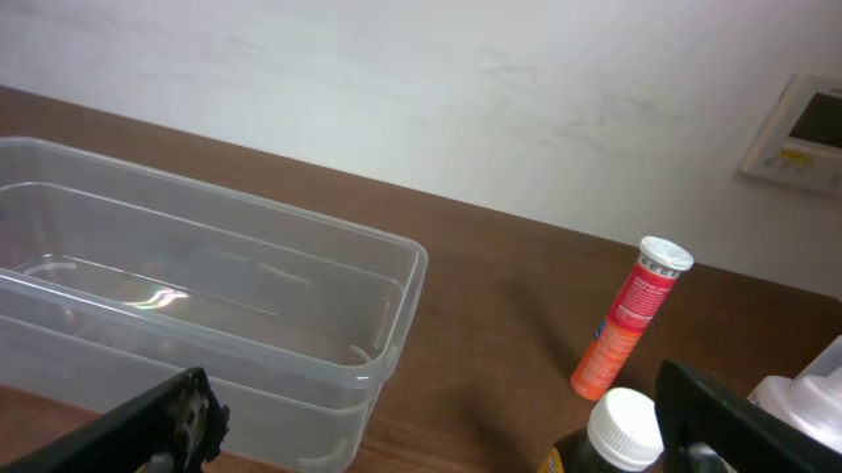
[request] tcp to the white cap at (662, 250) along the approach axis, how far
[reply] Around 180 millimetres
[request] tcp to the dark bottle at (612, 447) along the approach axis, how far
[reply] Around 54 millimetres
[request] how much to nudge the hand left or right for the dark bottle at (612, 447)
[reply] 82 millimetres to the right
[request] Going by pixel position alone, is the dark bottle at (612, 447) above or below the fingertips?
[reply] Below
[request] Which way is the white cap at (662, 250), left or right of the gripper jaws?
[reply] Right
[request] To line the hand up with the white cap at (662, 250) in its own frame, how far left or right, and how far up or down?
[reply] 160 millimetres to the right, then 54 millimetres down
